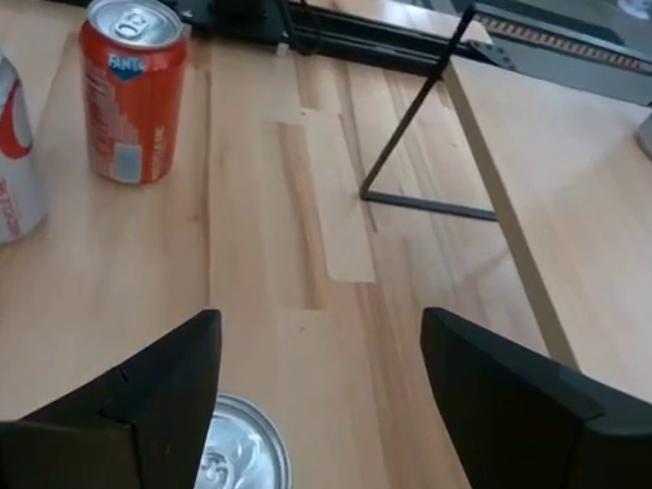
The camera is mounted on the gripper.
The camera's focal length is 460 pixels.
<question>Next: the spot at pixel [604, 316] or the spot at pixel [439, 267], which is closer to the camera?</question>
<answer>Should be the spot at pixel [604, 316].</answer>
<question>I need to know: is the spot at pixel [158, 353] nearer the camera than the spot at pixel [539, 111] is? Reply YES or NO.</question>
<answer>YES</answer>
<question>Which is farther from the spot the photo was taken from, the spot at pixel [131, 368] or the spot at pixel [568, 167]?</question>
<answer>Farther: the spot at pixel [568, 167]</answer>
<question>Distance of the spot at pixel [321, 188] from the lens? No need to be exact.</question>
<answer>That's 41 cm.</answer>
